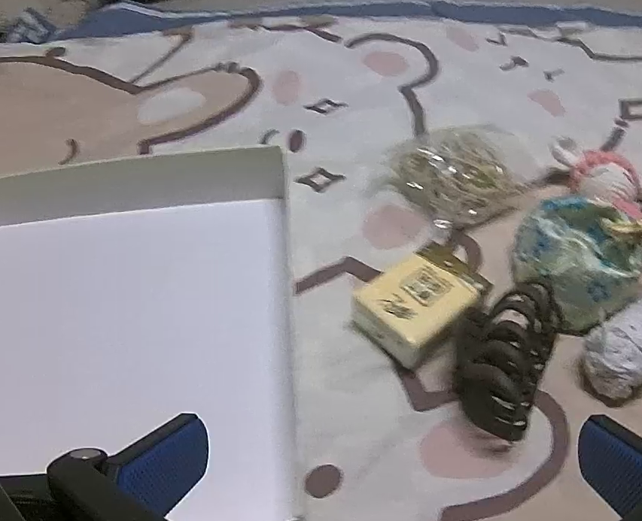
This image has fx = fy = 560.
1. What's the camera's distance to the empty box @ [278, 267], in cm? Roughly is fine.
About 39 cm
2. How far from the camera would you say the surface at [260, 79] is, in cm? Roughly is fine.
About 53 cm
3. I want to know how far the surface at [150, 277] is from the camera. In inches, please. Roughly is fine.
About 15 in
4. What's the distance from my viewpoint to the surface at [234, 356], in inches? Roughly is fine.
About 14 in
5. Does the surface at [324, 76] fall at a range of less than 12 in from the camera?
No
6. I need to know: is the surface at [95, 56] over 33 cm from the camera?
Yes
